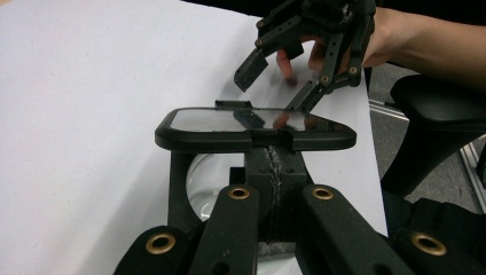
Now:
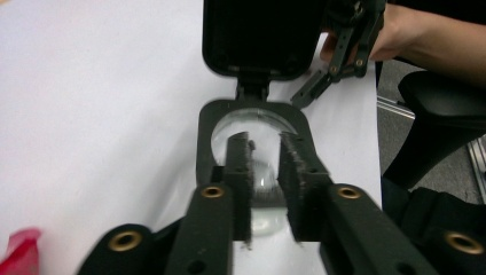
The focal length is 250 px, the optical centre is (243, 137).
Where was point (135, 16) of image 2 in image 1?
[108, 30]
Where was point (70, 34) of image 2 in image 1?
[33, 53]
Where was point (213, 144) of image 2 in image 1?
[191, 182]
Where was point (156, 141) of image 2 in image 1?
[132, 170]
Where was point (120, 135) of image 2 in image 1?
[90, 166]
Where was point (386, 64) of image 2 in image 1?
[371, 66]
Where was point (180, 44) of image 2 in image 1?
[157, 58]
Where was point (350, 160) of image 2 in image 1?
[348, 177]
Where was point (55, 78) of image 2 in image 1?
[14, 103]
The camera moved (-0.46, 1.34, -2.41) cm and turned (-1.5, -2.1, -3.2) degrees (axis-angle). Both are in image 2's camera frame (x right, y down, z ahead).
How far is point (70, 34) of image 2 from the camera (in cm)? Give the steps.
Match in image 1: (33, 53)
Lens distortion: small
Without the rotation = (33, 53) rotated by (1.5, 2.1, 3.2) degrees = (51, 37)
Parallax in x = 51 − 70 = -19 px
Pixels from centre = 51 − 243 = -192 px
Depth = (focal length × move right − pixels from centre × move ahead) ÷ parallax = (250 × (-0.46) − (-192) × (-2.41)) ÷ (-19) = (-115 − 462.72) ÷ (-19) = -577.72 ÷ (-19) = 30.4 cm
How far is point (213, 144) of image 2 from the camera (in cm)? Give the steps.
Match in image 1: (191, 182)
Lens distortion: small
Without the rotation = (191, 182) rotated by (1.5, 2.1, 3.2) degrees = (198, 172)
Parallax in y = 172 − 144 = 28 px
Pixels from centre = 172 − 137 = 35 px
Depth = (focal length × move down − pixels from centre × move ahead) ÷ parallax = (250 × 1.34 − 35 × (-2.41)) ÷ 28 = (335 − (-84.35)) ÷ 28 = 419.35 ÷ 28 = 15.0 cm
